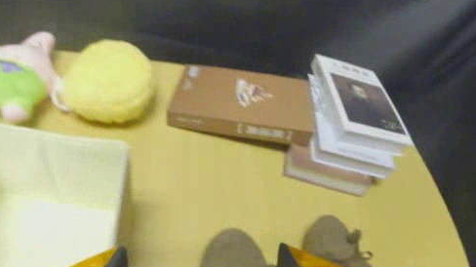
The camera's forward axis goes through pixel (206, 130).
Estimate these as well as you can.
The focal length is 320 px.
pos of the brown book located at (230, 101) relative to cam, x right, y down, z forward, in inches 1.9, -2.4, 23.5
